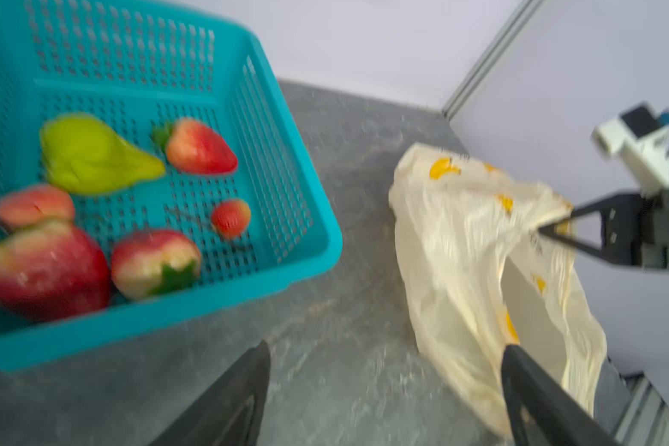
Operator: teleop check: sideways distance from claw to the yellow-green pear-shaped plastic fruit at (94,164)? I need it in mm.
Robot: 250mm left
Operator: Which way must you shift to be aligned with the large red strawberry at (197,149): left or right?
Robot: left
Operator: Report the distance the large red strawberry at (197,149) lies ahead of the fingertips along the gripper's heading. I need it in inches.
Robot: about 9.9in
